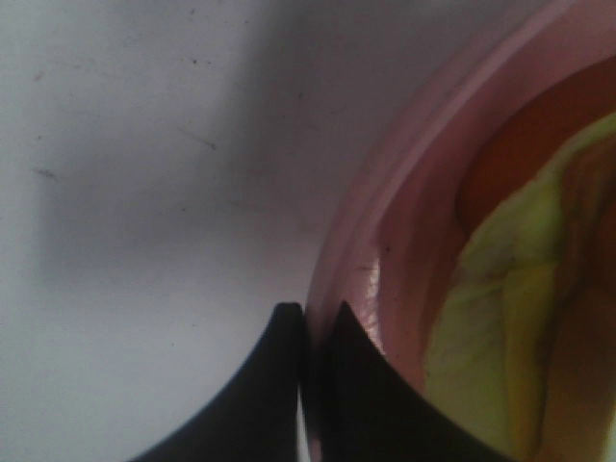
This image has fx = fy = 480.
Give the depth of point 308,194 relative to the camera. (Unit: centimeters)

About 16.1 cm

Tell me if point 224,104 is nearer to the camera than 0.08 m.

No

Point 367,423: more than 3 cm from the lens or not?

Yes

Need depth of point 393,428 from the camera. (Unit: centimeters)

About 6.7 cm

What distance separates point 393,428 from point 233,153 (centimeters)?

About 10.0 cm

